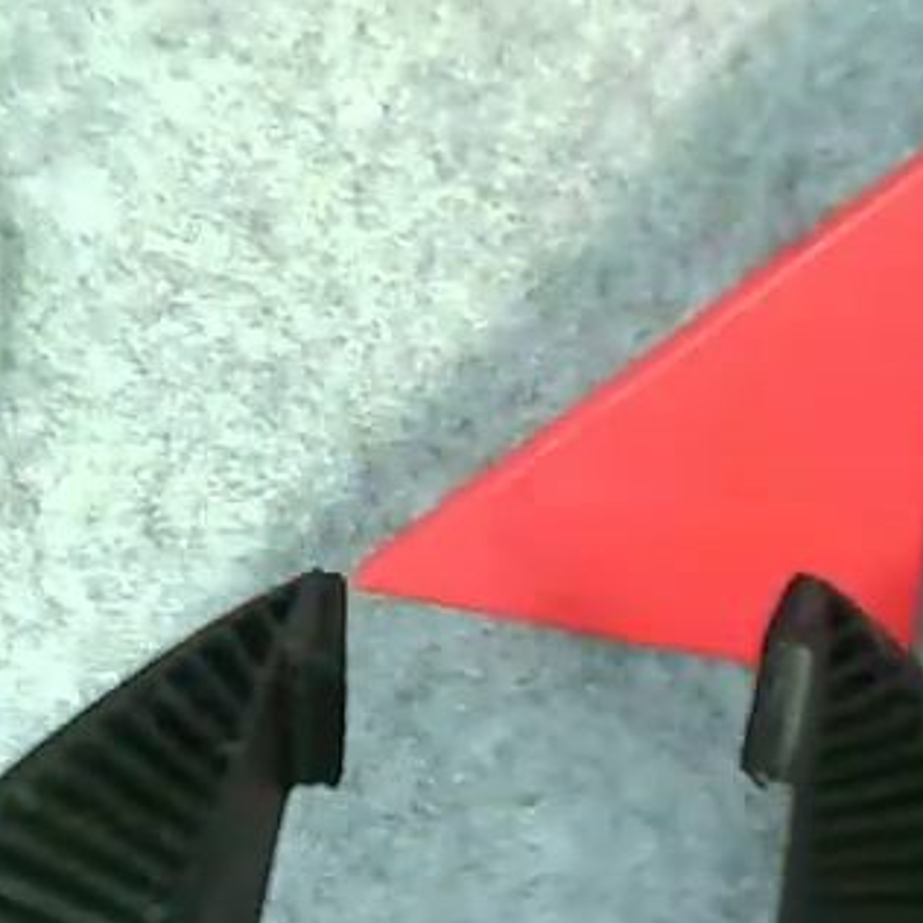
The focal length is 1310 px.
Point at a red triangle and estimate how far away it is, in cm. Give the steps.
Position in the image: (746, 451)
Edges: (674, 333), (899, 639)
Size in the image = √((899 - 674)² + (639 - 333)²) = 380 px
Real size ≈ 4.6 cm
Depth = focal length · real size / size in the image = 1310 · 4.6 / 380 = 15.9 cm
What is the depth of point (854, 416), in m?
0.15
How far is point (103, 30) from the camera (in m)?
0.17
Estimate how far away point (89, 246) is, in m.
0.18
